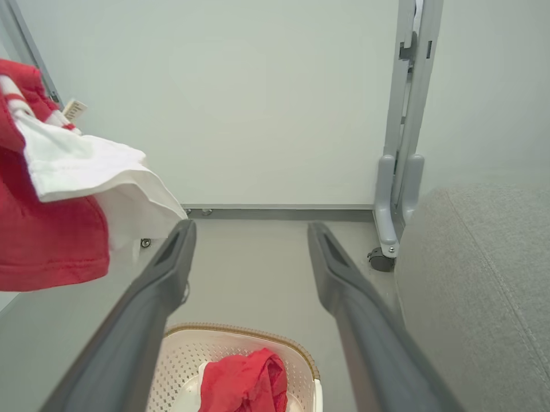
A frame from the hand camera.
3D dist the spot at pixel 377,142 to the white panel at 226,99 = 41.1 cm
distance camera to the white panel at 226,99 = 74.7 cm
the seat at 515,275 distance to camera = 31.2 cm
the basket at 224,335 distance from the seat at 515,275 = 41.4 cm
